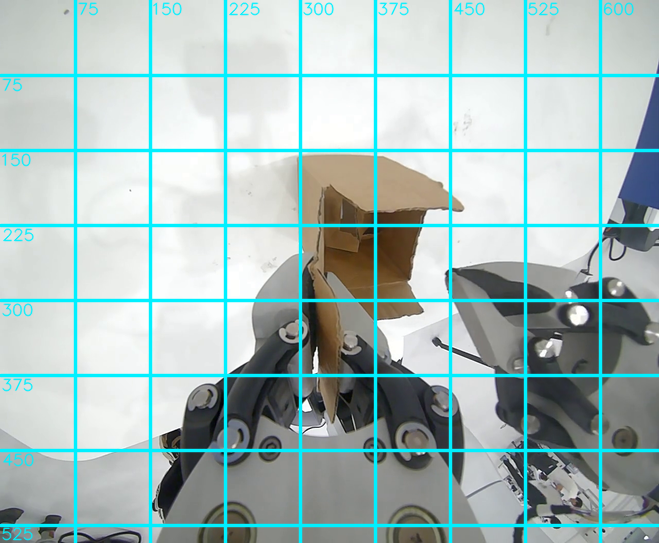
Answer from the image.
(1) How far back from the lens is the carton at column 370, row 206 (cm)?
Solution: The depth is 12.2 cm.
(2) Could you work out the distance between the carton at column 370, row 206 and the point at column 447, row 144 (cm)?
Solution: Somewhere around 19.8 cm.
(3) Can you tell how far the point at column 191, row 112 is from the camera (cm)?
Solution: I'd say 16.9 cm.
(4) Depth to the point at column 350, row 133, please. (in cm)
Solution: It's roughly 21.4 cm from the lens.
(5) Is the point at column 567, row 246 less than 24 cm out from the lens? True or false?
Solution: False.
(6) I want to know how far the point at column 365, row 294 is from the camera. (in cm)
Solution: About 19.1 cm.
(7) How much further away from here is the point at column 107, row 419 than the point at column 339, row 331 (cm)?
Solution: Roughly 19.6 cm farther from the camera.
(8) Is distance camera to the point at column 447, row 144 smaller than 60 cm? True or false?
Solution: True.
